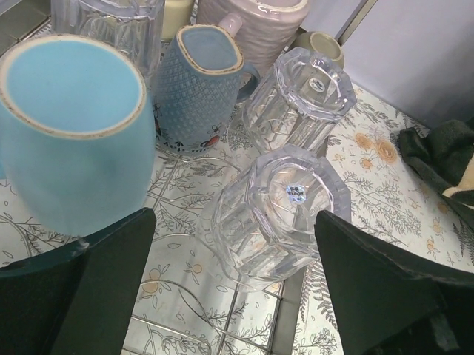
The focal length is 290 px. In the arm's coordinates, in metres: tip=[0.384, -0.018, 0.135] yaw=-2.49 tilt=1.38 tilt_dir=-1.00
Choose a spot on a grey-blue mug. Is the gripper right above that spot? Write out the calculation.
Grey-blue mug: pixel (203, 66)
Spot straight below the gripper: (179, 265)
Gap right in the picture ≈ -0.022 m (measured parallel to the ground, though from here the point appears right of the landing spot)
Gap up in the picture ≈ 0.093 m
Picture right, in the arm's axes = (cos(yaw), sin(yaw)) = (cos(-2.49), sin(-2.49)) = (-0.795, -0.606)
Picture up, in the arm's axes = (-sin(yaw), cos(yaw)) = (0.606, -0.795)
Move = gap right * picture right + gap up * picture up = -0.022 * (-0.795, -0.606) + 0.093 * (0.606, -0.795) = (0.074, -0.061) m
Goal = tip + move = (0.384, -0.018) + (0.074, -0.061) = (0.458, -0.079) m
Length of the move = sqrt(0.074^2 + (-0.061)^2) = 0.096 m
Lined up (within 0.02 m)? 0.096 >= 0.02, so no
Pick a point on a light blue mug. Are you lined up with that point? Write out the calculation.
Light blue mug: pixel (78, 129)
Spot straight below the gripper: (179, 265)
Gap right in the picture ≈ -0.075 m
Gap up in the picture ≈ 0.019 m
Picture right, in the arm's axes = (cos(yaw), sin(yaw)) = (cos(-2.49), sin(-2.49)) = (-0.795, -0.606)
Picture up, in the arm's axes = (-sin(yaw), cos(yaw)) = (0.606, -0.795)
Move = gap right * picture right + gap up * picture up = -0.075 * (-0.795, -0.606) + 0.019 * (0.606, -0.795) = (0.071, 0.030) m
Goal = tip + move = (0.384, -0.018) + (0.071, 0.030) = (0.455, 0.012) m
Length of the move = sqrt(0.071^2 + 0.030^2) = 0.077 m
Lined up (within 0.02 m)? 0.077 >= 0.02, so no
